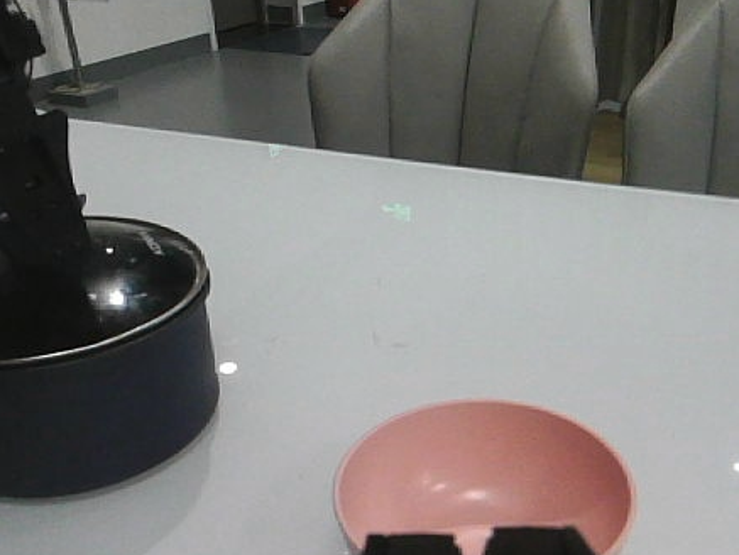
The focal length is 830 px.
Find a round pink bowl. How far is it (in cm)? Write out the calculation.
Pixel: (464, 469)
Edges: (337, 515), (623, 465)
Size in pixels = sqrt((623 - 337)**2 + (515 - 465)**2) = 290 px
Physical size ~ 13.6 cm
Depth = focal length * physical size / size in pixels = 830 * 13.6 / 290 = 38.9 cm
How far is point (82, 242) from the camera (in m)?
0.449
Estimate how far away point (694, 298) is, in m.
0.657
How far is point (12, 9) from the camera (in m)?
0.365
